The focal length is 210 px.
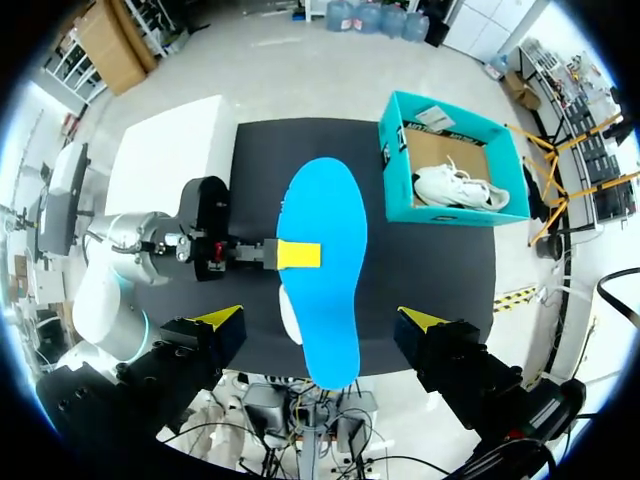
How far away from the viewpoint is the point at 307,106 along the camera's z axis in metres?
1.369

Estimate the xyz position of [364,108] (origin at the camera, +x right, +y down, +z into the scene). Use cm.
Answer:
(33.3, -95.7, 137.3)

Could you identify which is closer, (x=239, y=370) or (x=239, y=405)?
(x=239, y=370)

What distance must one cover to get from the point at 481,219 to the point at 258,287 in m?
0.575

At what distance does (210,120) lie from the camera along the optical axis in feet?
1.250

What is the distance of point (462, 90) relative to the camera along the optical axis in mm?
1431

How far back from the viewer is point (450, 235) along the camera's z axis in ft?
1.661

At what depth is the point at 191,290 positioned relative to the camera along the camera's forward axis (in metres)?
0.486

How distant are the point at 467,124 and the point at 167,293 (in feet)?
3.266

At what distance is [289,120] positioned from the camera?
536mm

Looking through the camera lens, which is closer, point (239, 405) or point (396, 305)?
point (396, 305)

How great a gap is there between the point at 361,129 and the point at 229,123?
361 mm

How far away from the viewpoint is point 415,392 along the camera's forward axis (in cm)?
116.9

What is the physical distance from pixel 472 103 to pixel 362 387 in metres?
2.653

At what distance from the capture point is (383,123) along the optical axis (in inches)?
18.84

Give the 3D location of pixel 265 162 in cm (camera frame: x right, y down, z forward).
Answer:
(-14.4, -19.1, 52.1)

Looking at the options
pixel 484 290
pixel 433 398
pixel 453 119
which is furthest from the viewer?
pixel 433 398
